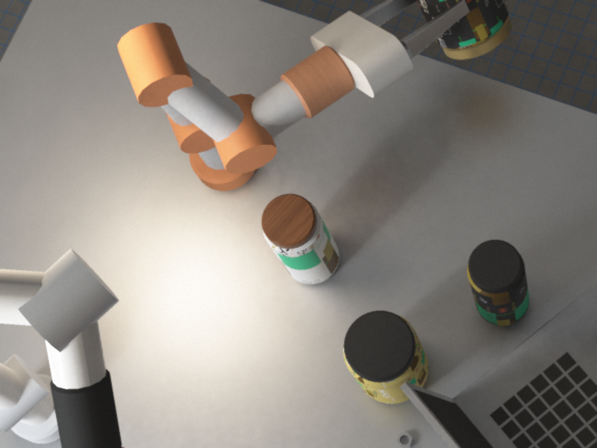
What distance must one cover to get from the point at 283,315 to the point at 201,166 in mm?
204

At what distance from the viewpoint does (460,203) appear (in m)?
1.717

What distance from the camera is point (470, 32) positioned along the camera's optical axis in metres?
1.599

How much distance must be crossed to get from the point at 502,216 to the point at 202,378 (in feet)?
1.296

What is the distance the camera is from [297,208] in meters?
1.588

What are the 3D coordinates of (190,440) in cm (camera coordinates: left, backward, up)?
(12.4, -169.0, -24.9)

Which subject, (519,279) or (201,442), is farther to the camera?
(201,442)

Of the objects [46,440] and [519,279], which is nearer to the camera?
[519,279]

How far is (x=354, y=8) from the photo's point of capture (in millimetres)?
2724

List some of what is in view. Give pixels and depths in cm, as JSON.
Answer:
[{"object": "jar", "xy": [498, 282], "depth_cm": 152.5}]

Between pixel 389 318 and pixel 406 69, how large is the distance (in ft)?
0.865

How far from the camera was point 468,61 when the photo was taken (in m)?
2.650

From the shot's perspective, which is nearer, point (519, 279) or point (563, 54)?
point (519, 279)

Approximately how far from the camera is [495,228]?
66.93 inches

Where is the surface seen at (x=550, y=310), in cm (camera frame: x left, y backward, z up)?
(-28.4, -165.9, -9.8)

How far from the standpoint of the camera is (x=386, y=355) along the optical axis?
1554 mm

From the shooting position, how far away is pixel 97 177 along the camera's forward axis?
5.950 feet

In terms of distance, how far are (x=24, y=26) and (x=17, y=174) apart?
0.203 m
